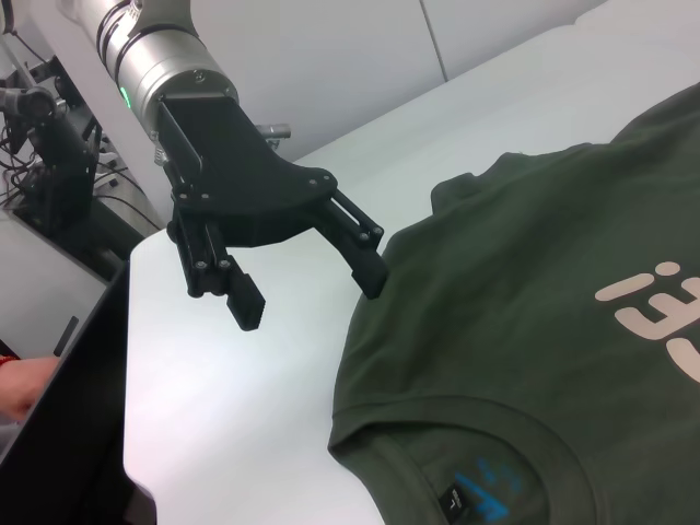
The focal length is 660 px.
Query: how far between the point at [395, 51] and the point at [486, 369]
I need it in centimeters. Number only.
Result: 52
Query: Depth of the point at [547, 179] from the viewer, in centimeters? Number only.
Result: 51
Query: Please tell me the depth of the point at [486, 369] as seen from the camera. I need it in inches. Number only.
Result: 15
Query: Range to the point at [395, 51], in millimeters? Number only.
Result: 800
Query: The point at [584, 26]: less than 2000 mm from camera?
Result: yes
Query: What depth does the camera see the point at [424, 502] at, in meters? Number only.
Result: 0.33
